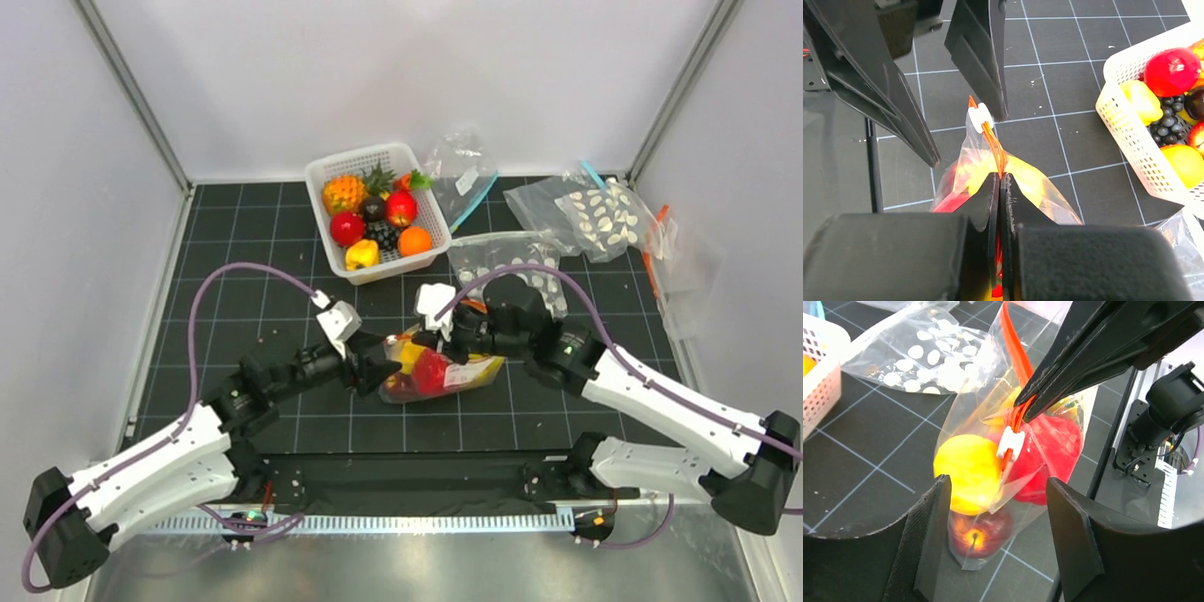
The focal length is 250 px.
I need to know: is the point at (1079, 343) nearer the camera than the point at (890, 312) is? Yes
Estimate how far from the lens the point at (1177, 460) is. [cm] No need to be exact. 47 cm
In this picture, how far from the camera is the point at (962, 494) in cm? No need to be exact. 17 cm
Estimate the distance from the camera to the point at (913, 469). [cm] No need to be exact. 36 cm
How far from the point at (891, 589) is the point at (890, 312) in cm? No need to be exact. 61 cm
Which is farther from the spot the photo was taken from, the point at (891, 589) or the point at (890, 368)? The point at (890, 368)
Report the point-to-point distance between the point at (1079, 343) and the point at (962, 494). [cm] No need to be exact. 12 cm
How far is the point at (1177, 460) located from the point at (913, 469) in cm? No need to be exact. 48 cm
